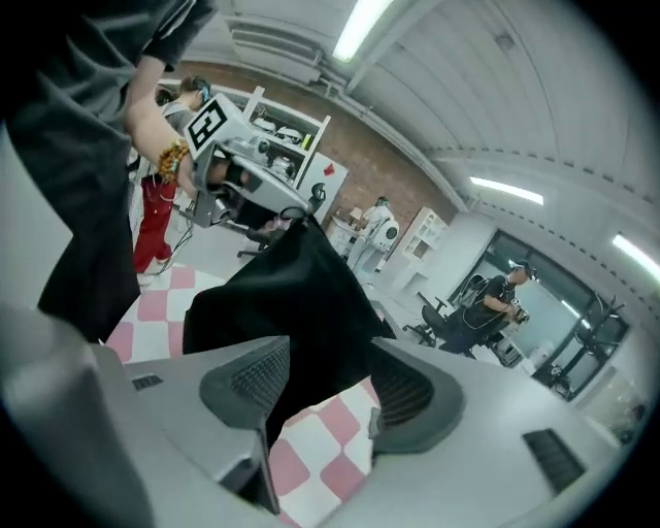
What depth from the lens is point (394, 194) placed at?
3.004m

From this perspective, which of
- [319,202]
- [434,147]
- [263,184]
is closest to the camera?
[263,184]

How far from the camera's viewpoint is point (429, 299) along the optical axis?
346.9 centimetres

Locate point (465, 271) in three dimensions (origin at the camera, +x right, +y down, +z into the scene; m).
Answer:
(3.158, 0.228, 2.903)

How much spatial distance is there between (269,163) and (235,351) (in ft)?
7.925

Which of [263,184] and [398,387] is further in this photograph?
[263,184]

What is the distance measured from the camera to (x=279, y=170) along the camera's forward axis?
74.77 inches

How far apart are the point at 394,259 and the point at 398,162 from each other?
2.114 m

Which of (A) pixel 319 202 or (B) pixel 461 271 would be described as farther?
(B) pixel 461 271

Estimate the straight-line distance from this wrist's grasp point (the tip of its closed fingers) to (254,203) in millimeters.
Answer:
173

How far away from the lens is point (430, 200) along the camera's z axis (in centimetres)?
316.7

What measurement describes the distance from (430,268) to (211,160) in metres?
4.495

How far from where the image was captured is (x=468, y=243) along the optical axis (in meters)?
2.957

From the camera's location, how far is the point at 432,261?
364.1 centimetres

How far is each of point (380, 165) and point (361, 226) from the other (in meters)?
1.282

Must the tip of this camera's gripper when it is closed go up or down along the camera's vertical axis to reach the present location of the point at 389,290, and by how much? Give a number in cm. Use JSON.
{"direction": "down", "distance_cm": 55.6}

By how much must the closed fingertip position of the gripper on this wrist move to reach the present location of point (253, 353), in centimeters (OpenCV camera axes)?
(-3.4, -0.2, -3.2)

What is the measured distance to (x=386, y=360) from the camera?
0.269 ft

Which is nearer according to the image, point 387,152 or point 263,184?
point 263,184

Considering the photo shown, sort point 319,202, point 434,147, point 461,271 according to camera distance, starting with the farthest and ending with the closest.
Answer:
point 461,271
point 434,147
point 319,202

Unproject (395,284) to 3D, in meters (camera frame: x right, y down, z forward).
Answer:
(1.508, 0.501, 3.321)

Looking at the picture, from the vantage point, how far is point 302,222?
0.547 ft

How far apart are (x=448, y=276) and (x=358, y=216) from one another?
8.662ft

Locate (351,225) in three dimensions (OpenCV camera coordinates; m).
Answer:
(0.456, -0.730, 3.048)

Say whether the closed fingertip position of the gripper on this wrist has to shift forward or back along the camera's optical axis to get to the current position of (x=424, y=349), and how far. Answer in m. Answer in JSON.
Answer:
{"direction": "back", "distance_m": 0.032}

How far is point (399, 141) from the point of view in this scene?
2.216m

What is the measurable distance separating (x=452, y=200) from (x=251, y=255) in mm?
4384
